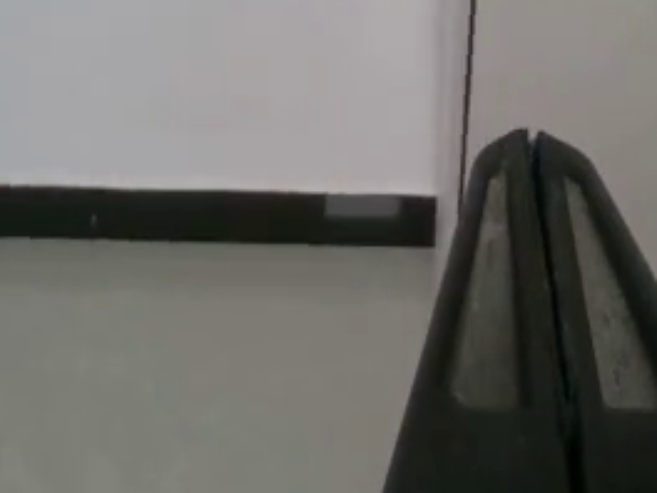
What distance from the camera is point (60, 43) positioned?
0.75 meters

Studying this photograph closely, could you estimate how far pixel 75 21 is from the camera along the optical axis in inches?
29.07

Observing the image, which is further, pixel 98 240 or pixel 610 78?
pixel 98 240

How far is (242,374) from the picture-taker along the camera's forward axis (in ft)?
2.47

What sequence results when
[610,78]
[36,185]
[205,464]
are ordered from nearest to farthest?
[610,78]
[205,464]
[36,185]

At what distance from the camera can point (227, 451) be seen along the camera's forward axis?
0.70 metres

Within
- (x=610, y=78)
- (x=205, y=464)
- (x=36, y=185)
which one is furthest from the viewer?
(x=36, y=185)

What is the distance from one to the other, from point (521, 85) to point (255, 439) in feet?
1.26

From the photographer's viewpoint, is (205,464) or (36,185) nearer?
(205,464)

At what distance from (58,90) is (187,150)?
0.12 metres

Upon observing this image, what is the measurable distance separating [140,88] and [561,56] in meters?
0.43

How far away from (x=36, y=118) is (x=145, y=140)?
0.10 meters

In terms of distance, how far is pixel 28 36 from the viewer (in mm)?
752

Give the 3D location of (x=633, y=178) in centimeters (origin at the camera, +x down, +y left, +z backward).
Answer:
(-4.6, -20.5, -52.3)

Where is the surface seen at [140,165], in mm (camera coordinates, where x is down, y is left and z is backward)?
(-80, 178, -823)

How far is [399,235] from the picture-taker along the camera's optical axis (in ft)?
2.75

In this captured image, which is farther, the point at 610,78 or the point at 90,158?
the point at 90,158

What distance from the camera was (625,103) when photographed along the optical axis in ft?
1.60

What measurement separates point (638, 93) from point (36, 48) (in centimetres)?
53.3

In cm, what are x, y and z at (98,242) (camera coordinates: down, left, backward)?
(-0.6, 22.7, -86.7)

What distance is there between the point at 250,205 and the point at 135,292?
135 millimetres

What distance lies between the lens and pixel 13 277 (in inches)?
33.16

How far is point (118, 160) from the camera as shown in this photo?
0.82 m
